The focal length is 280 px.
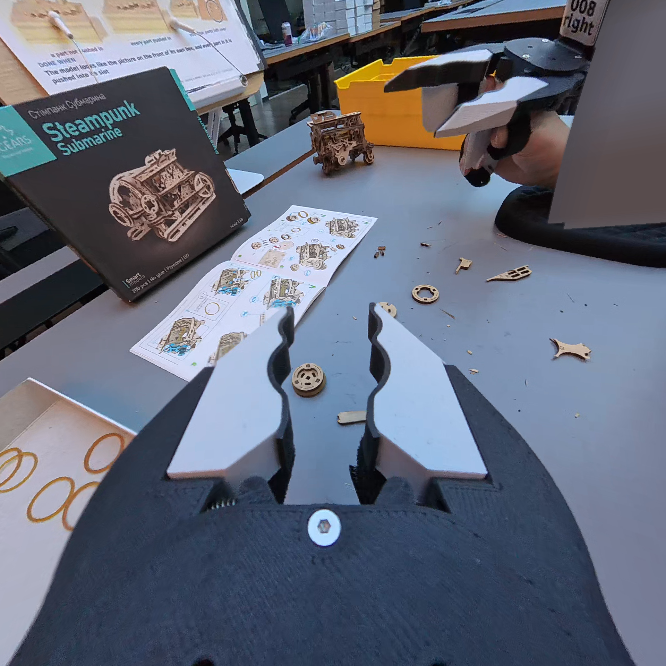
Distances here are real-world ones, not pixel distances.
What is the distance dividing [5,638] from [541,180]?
1.786 feet

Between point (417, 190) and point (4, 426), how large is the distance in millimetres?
528

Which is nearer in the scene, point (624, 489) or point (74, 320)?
point (624, 489)

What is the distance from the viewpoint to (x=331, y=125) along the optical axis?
47.7cm

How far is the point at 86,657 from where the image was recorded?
0.038 meters

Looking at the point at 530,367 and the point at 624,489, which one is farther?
the point at 530,367

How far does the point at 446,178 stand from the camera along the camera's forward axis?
0.441m

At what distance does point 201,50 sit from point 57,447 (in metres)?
0.488

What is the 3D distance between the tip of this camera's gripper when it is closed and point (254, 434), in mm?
93

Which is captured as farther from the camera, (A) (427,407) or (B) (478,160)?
(B) (478,160)

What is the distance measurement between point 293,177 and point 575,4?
0.392m

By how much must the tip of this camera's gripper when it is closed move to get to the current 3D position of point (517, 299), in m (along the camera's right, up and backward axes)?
(0.176, 0.017, -0.113)

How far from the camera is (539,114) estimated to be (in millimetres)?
255

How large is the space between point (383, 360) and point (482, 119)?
0.776 feet

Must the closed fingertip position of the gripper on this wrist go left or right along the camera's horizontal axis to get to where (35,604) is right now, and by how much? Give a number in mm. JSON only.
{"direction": "left", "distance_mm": 167}

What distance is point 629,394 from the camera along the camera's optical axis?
198 mm

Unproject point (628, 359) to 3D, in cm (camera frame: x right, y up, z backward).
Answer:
(22.7, -2.0, -21.4)

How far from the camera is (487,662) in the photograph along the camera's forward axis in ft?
0.121

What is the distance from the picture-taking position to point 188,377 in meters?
0.247

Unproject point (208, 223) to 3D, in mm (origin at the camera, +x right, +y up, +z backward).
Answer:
(-159, 140, -357)

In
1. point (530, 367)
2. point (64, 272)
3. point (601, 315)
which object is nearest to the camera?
point (530, 367)

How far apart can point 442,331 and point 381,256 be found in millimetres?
127

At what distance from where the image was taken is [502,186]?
0.408m

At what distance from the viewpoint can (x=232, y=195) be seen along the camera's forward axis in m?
0.374

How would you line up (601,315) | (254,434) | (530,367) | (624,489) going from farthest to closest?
1. (601,315)
2. (530,367)
3. (624,489)
4. (254,434)

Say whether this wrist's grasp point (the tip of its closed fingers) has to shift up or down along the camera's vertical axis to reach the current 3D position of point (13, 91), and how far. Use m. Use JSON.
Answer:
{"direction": "up", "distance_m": 0.210}

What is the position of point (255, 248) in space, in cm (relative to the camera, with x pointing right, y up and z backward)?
(-9.9, 10.9, -35.9)
